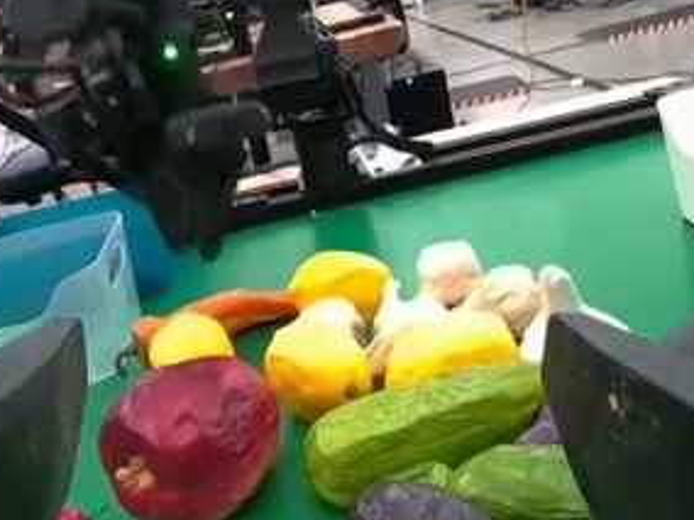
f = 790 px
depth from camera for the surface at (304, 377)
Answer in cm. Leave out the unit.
45

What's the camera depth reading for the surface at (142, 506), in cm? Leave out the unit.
37

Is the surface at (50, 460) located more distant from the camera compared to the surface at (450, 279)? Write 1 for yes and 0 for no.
0

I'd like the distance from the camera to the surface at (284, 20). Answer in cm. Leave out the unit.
70

